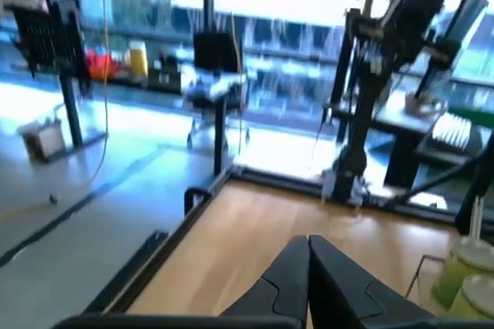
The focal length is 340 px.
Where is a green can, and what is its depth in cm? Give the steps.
Location: (474, 258)
Opposite edges: (440, 304), (486, 243)
Span in pixels = sqrt((486 - 440)**2 + (304 - 243)**2) = 76 px
Actual span ~ 11.5 cm
Depth = focal length * actual span / span in pixels = 340 * 11.5 / 76 = 51.4 cm
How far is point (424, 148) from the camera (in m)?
1.377
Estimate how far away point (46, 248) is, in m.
1.912
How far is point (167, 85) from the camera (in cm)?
224.1
